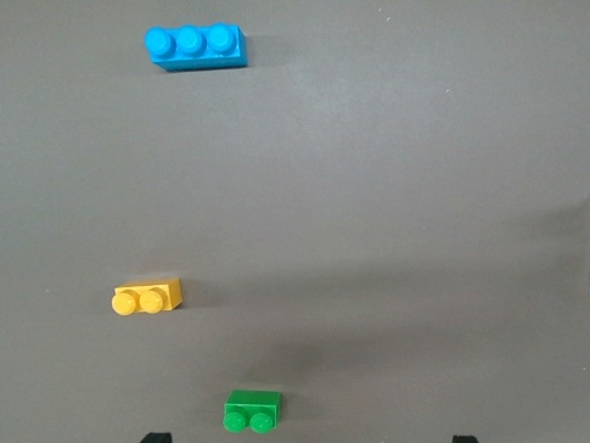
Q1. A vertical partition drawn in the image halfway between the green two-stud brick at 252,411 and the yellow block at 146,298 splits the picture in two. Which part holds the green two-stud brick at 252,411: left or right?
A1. right

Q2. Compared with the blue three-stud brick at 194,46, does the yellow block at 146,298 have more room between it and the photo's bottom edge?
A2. no

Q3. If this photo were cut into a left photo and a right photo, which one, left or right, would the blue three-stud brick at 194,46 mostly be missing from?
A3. right

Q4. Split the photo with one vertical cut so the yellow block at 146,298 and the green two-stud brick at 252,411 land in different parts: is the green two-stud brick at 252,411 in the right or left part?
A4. right

